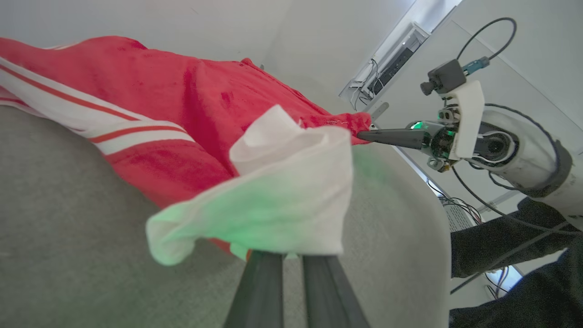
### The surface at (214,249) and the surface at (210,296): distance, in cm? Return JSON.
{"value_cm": 2.9}

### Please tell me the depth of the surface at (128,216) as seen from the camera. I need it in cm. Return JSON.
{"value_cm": 14.3}

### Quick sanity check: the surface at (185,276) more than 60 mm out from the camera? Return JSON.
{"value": true}

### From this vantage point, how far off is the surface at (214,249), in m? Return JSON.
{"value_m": 0.155}

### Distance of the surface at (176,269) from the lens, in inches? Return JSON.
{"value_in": 5.4}

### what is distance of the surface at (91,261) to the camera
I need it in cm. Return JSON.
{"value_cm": 11.9}

